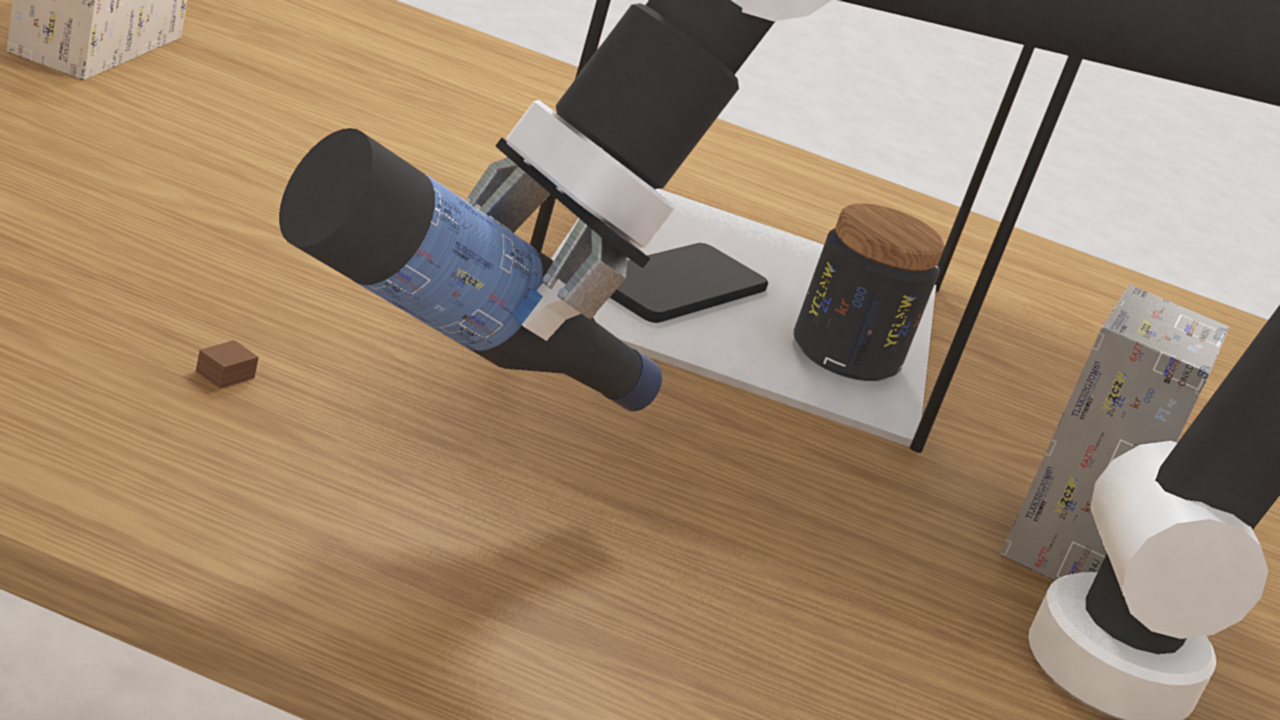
The block at x=227, y=364 vs the phone at x=685, y=283, which is nearer the lens?
=> block
How much distance separates the camera from the bottle at x=445, y=264? (Unit: centimeters) Number only.
=> 80.0
Along the viewing direction, how far away is the box at x=1110, y=421? (Unit: centimeters) Number only.
=> 98.2
Estimate the camera's range to the spot at pixel x=1133, y=676. (Unit: centimeters) Number only.
=> 90.0
how far between the block at x=227, y=364 and the bottle at x=445, y=264
(Unit: centimeters) Number only.
=> 21.2
Tell me the distance from the camera to the spot at pixel x=839, y=233. (Unit: centimeters) Number only.
=> 115.9
Would you say the spot at pixel x=1074, y=484 lies more than 80 centimeters from where the camera is?
=> yes
